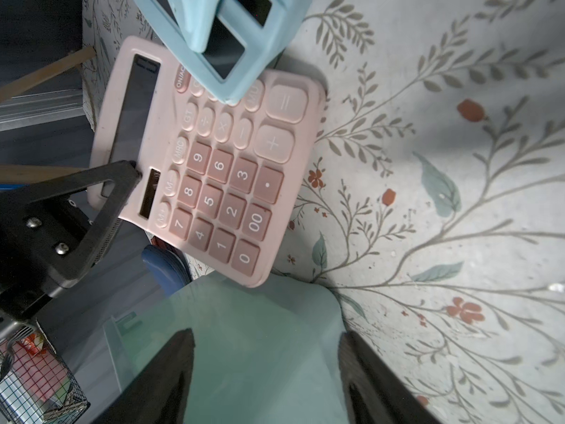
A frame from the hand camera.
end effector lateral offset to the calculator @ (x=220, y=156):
left 3.2 cm
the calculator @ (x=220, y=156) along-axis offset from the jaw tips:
8.7 cm
